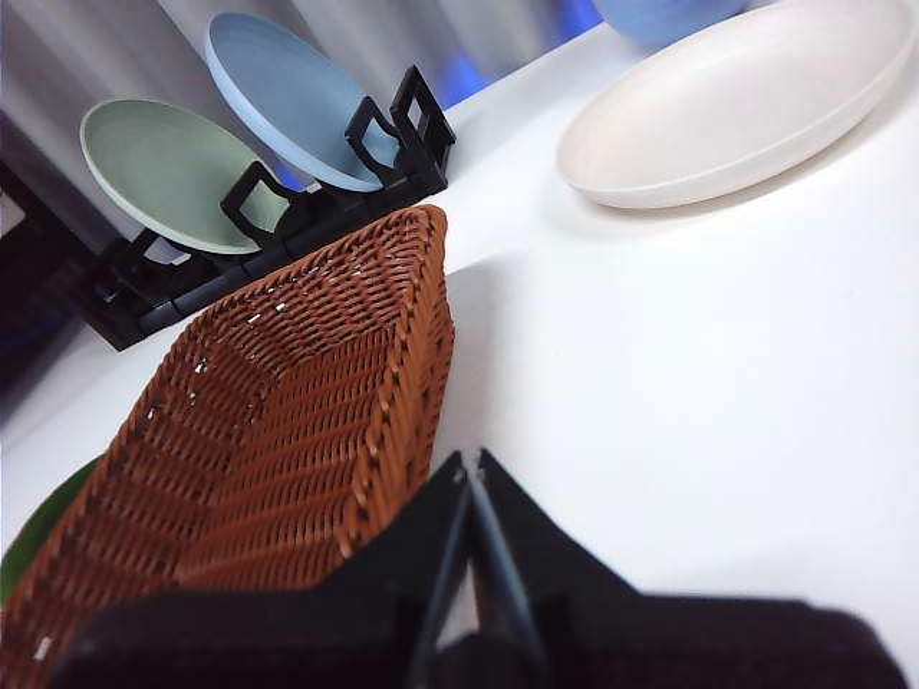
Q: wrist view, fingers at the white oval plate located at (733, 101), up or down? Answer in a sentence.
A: As shown by the wrist cam, the gripper reaches the white oval plate located at (733, 101) in aim by moving up.
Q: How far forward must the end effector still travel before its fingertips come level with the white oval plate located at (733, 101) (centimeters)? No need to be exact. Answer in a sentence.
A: The fingertips would come level with the white oval plate located at (733, 101) after a forward move of 33 centimetres.
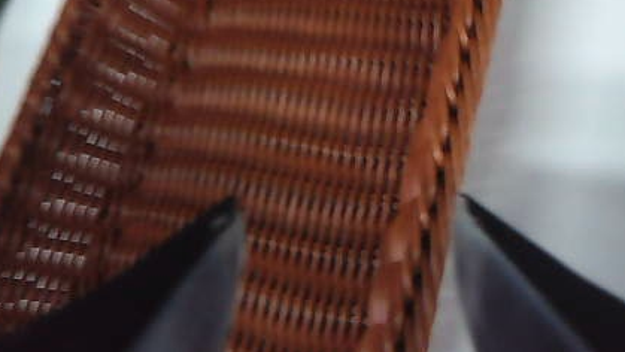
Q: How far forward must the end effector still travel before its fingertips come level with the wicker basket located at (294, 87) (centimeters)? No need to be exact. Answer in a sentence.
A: The fingertips would come level with the wicker basket located at (294, 87) after a forward move of 19 centimetres.
